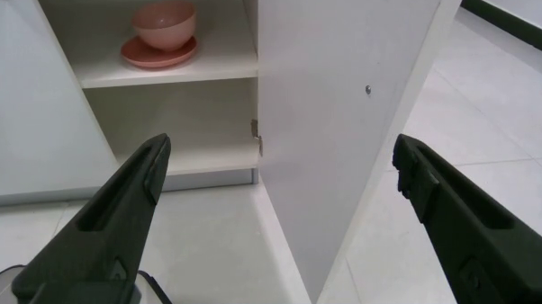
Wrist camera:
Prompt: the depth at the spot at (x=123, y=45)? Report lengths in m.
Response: I'd estimate 0.675m.

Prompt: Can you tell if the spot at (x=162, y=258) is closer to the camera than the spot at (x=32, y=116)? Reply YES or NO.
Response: NO.

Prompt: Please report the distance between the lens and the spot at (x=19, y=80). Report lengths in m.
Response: The spot at (x=19, y=80) sits about 0.556m away.

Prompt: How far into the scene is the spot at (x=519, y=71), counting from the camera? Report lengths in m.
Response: 1.429m from the camera.

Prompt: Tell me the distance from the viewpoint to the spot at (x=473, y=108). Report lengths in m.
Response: Maybe 1.232m.

